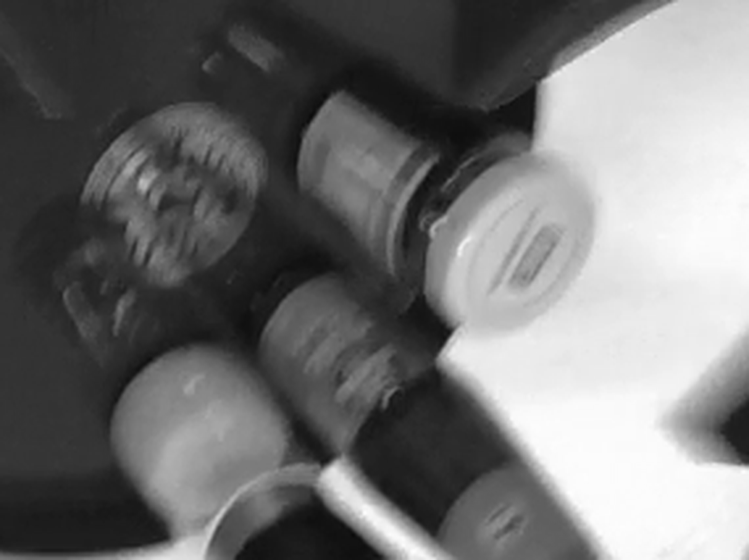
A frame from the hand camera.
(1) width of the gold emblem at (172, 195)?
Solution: 7.4 cm
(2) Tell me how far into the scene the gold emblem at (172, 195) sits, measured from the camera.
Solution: 37.1 cm
